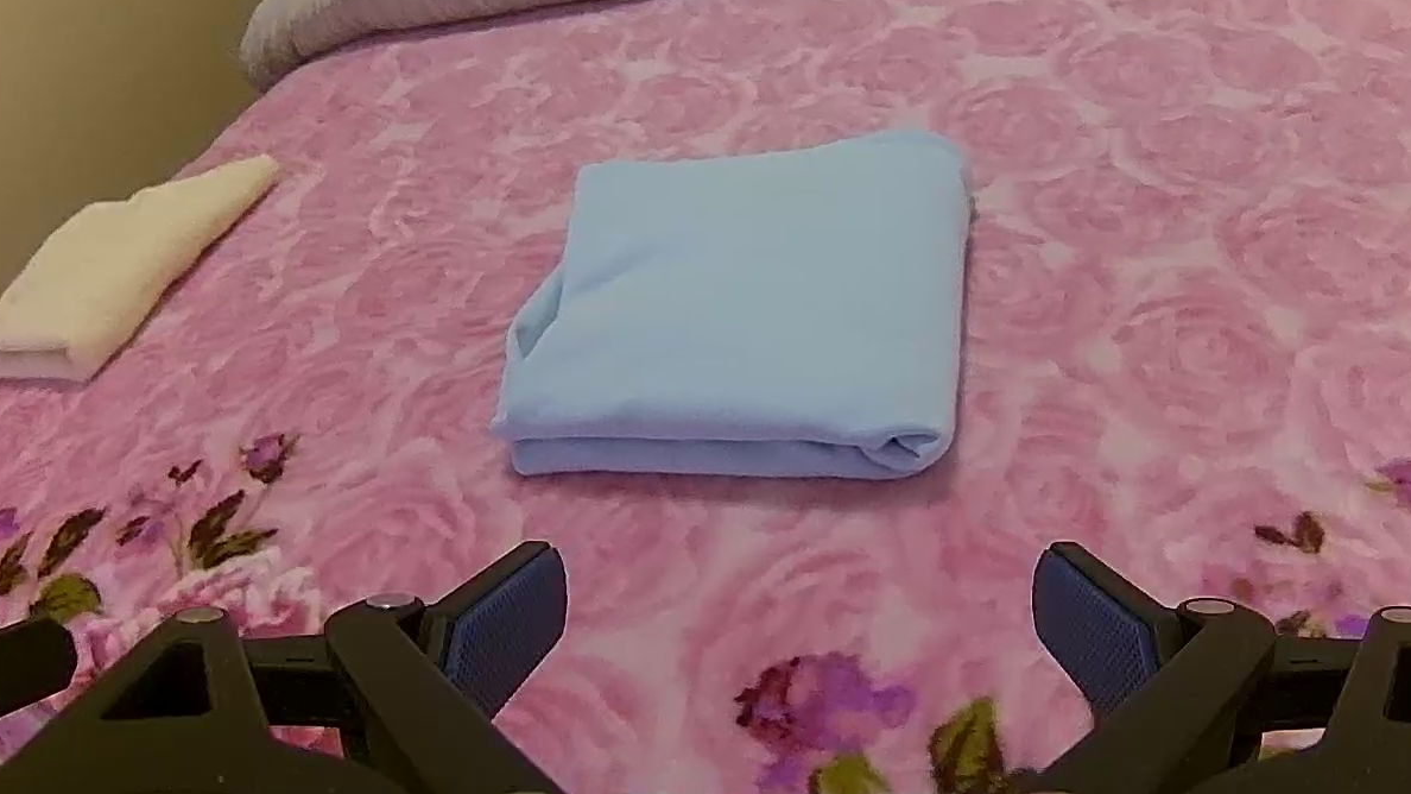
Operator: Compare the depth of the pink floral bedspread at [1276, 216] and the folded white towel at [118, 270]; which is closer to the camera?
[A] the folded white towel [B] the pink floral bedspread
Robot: [B] the pink floral bedspread
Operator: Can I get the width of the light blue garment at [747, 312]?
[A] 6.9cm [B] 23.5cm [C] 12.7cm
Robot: [B] 23.5cm
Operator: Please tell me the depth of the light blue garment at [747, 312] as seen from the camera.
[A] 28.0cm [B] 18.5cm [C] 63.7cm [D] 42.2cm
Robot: [D] 42.2cm
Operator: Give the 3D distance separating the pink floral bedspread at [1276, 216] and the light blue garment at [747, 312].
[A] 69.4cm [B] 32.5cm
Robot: [B] 32.5cm
